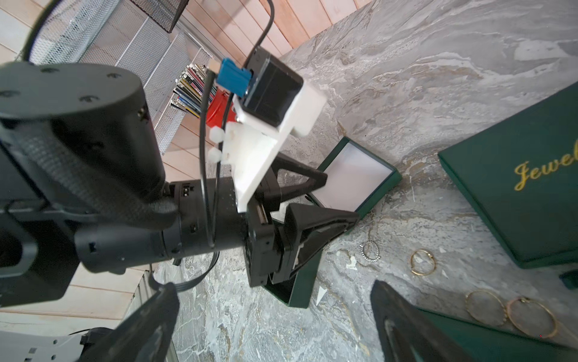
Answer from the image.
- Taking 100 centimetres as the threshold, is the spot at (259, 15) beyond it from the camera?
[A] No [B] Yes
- [A] No
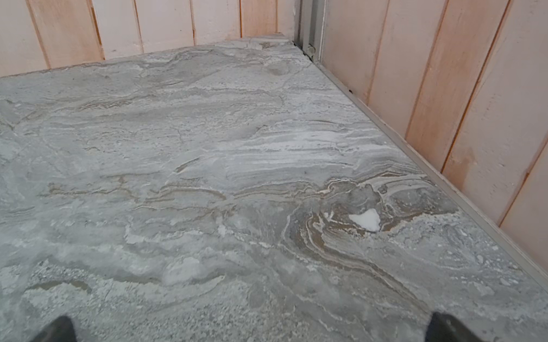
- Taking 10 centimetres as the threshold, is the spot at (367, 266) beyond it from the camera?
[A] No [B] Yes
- [B] Yes
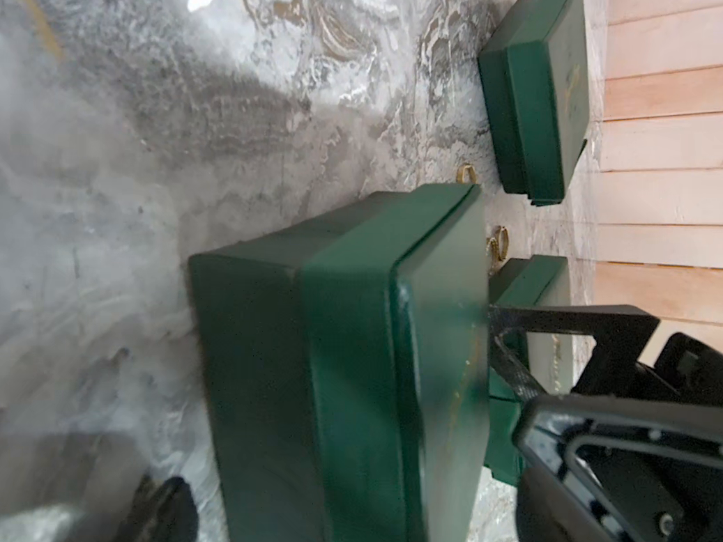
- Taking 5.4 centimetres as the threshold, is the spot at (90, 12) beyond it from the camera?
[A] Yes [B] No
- [A] Yes
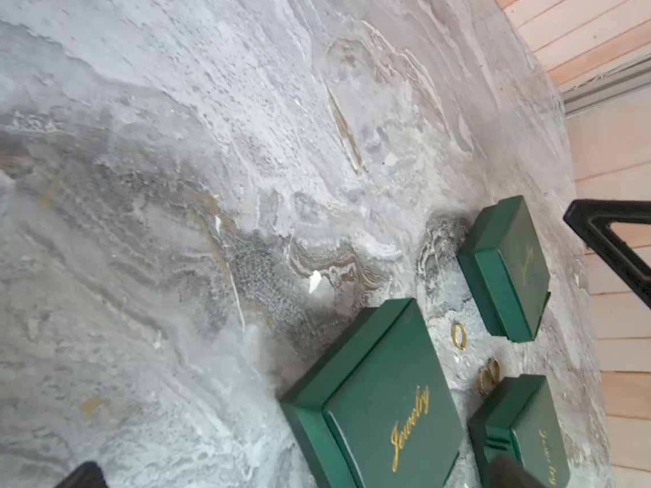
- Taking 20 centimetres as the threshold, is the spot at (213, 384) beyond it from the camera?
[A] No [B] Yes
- [A] No
